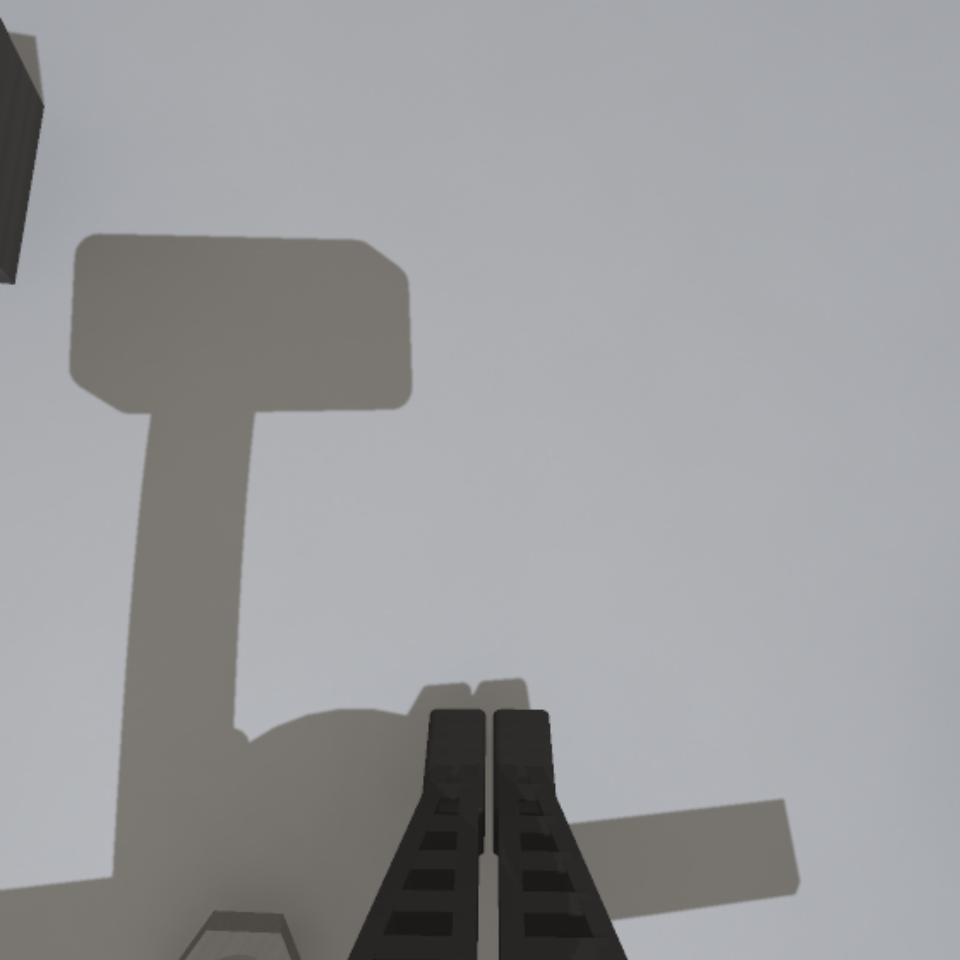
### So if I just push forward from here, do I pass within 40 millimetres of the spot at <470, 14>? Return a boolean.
false

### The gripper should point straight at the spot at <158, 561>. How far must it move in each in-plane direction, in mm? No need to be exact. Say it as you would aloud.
left: forty-eight millimetres, up: twenty-one millimetres

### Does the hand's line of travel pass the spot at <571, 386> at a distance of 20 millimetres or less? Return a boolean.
false

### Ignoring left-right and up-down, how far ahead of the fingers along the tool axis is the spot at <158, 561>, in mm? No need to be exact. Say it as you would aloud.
twelve millimetres

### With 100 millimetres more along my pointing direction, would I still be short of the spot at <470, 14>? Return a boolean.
false

